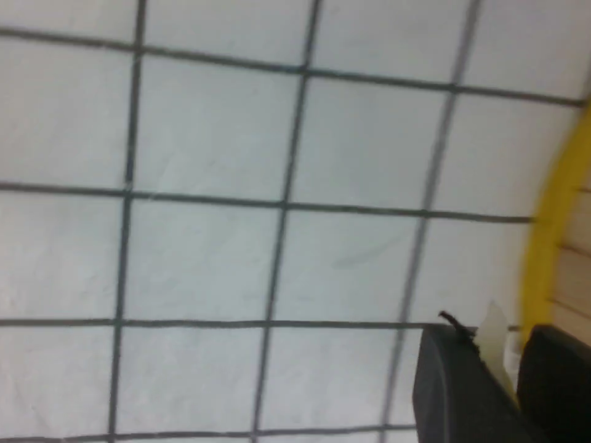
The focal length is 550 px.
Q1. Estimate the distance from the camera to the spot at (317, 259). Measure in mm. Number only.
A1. 181

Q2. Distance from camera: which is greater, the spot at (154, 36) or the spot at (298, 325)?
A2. spot at (298, 325)

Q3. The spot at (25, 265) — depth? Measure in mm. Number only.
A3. 161

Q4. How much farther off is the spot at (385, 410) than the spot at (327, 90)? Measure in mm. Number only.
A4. 34

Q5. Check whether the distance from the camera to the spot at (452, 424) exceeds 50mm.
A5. Yes.

